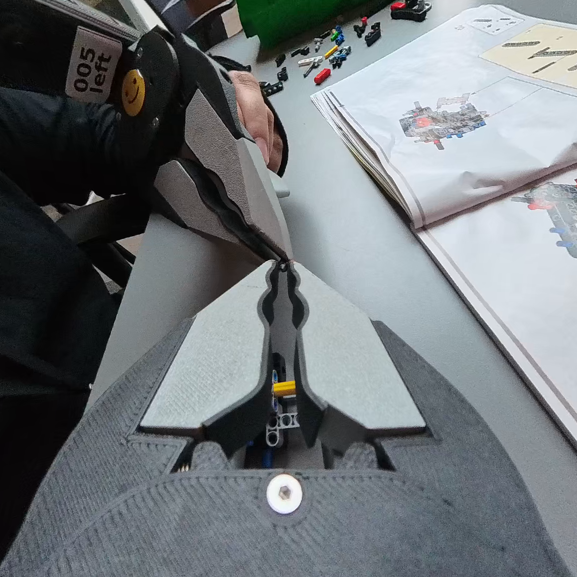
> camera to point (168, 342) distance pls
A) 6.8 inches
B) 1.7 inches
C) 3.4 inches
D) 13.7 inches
C
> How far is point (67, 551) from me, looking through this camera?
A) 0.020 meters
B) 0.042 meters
B
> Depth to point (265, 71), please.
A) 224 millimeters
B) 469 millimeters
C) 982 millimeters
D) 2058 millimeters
B
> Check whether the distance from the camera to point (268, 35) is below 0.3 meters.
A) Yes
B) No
B
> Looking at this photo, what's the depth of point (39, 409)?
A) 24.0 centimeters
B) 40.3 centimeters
A
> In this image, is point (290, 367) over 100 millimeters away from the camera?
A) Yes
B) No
A
